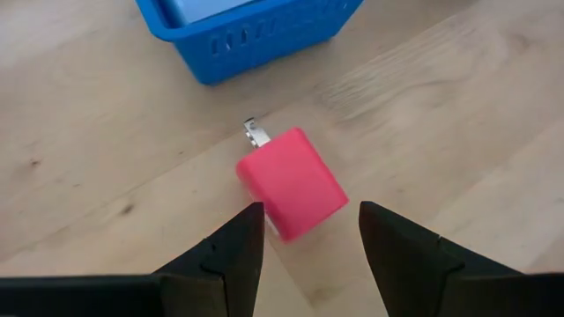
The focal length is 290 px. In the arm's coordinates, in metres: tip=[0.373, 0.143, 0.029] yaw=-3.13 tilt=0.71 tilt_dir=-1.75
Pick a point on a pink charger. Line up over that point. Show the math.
Pink charger: pixel (285, 174)
Where the gripper would land: (310, 211)
Error right in the picture: about -0.011 m
Error up in the picture: about 0.013 m
Picture right, in the arm's axes = (cos(yaw), sin(yaw)) = (cos(-3.13), sin(-3.13)) = (-1.000, -0.012)
Picture up, in the arm's axes = (-sin(yaw), cos(yaw)) = (0.012, -1.000)
Move = error right * picture right + error up * picture up = -0.011 * (-1.000, -0.012) + 0.013 * (0.012, -1.000) = (0.011, -0.013) m
New position = tip + move = (0.373, 0.143) + (0.011, -0.013) = (0.384, 0.130) m
Distance to move = sqrt(0.011^2 + (-0.013)^2) = 0.017 m
Lined up to begin with (within 0.02 m)? 0.017 < 0.02, so yes
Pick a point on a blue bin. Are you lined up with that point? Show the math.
Blue bin: pixel (227, 43)
Where the gripper would land: (310, 211)
Error right in the picture: about -0.036 m
Error up in the picture: about 0.073 m
Picture right, in the arm's axes = (cos(yaw), sin(yaw)) = (cos(-3.13), sin(-3.13)) = (-1.000, -0.012)
Picture up, in the arm's axes = (-sin(yaw), cos(yaw)) = (0.012, -1.000)
Move = error right * picture right + error up * picture up = -0.036 * (-1.000, -0.012) + 0.073 * (0.012, -1.000) = (0.037, -0.073) m
New position = tip + move = (0.373, 0.143) + (0.037, -0.073) = (0.410, 0.070) m
Distance to move = sqrt(0.037^2 + (-0.073)^2) = 0.082 m
Lined up (within 0.02 m)? 0.082 >= 0.02, so no
